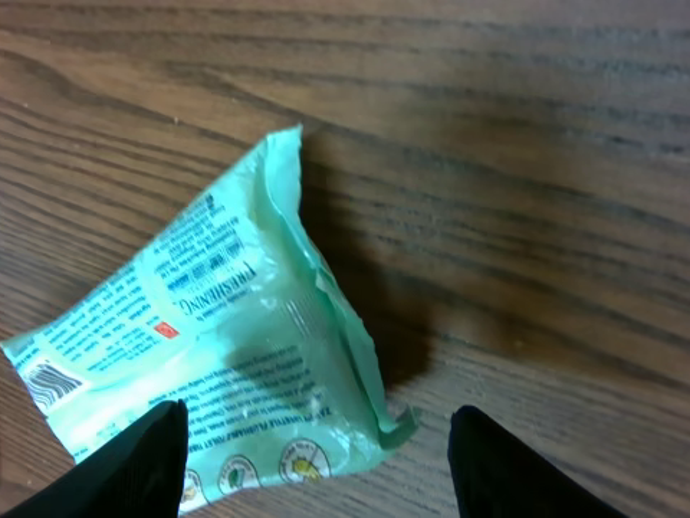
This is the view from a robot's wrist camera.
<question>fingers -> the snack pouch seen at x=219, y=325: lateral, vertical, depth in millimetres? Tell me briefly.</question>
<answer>24mm left, 11mm up and 21mm forward from the fingertips.</answer>
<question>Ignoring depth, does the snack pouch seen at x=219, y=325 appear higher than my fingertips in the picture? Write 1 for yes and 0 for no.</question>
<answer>1.</answer>
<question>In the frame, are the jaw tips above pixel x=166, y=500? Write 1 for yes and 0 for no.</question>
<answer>1.</answer>
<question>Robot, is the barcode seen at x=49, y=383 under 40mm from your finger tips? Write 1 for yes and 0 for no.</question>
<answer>0</answer>
